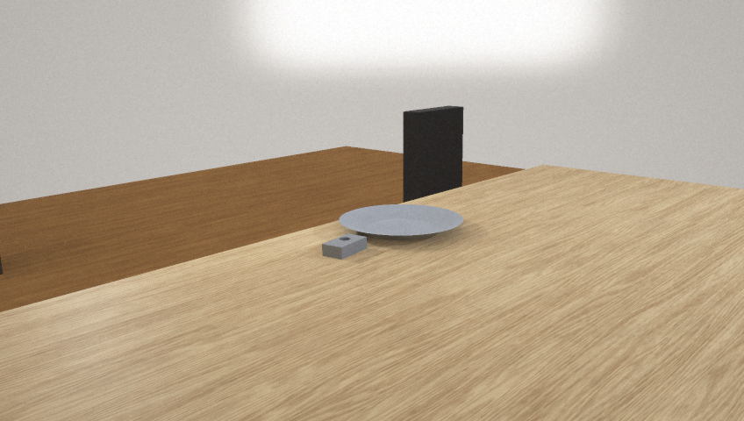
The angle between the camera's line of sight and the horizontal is 14°.
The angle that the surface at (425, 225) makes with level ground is 1°.
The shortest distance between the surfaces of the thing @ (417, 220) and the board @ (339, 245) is 1.5 cm.
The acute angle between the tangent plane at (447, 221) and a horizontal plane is 22°.
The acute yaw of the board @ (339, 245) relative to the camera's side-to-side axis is 56°.
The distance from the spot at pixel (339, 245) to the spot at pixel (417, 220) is 24.4 cm.
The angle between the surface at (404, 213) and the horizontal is 21°.
